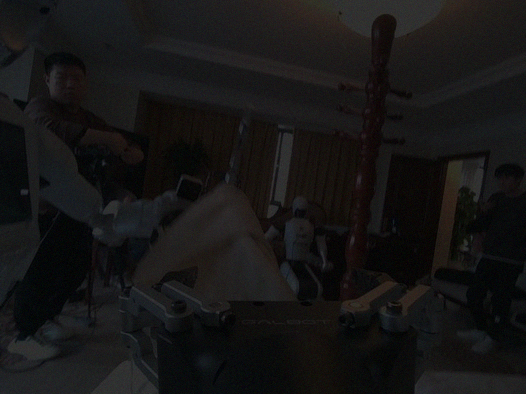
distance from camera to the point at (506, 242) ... 9 ft.
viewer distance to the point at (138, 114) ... 15 ft.
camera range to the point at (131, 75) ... 15 ft.
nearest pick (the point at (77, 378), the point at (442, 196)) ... The point at (77, 378).
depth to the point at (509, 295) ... 9 ft.
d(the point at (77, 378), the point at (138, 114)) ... 12 ft.
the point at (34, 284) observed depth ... 6 ft.
